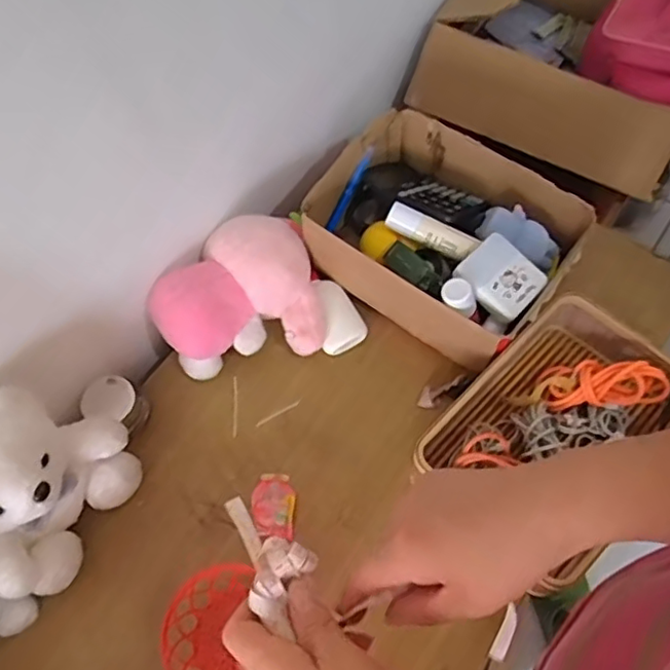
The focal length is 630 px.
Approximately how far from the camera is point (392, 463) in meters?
0.763

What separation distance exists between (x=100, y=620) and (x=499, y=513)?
51.4 cm

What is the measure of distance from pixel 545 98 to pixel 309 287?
0.458 metres

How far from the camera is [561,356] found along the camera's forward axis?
2.526 ft

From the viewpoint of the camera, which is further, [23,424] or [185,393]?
[185,393]

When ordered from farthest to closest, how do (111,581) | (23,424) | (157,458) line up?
1. (157,458)
2. (111,581)
3. (23,424)

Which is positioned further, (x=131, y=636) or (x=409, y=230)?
(x=409, y=230)

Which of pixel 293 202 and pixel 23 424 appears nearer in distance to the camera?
pixel 23 424

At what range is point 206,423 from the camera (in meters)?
0.755

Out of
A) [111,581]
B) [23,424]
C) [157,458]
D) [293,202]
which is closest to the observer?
[23,424]

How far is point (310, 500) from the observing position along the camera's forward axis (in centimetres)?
72.6

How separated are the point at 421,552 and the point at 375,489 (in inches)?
17.00

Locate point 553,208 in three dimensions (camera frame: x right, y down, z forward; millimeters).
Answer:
(267, -155, 772)

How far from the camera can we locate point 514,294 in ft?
2.300

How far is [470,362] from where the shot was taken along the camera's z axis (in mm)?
744

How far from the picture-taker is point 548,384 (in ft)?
2.384

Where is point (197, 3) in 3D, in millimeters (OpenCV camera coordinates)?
(-218, -527, 1003)

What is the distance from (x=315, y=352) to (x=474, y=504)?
1.576ft

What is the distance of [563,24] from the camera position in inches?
40.58

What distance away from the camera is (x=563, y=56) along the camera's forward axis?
993 millimetres

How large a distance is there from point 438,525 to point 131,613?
0.468 m

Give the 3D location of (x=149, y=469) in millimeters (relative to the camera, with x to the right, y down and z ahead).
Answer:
(-216, 156, 733)

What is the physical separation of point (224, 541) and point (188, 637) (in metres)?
0.101
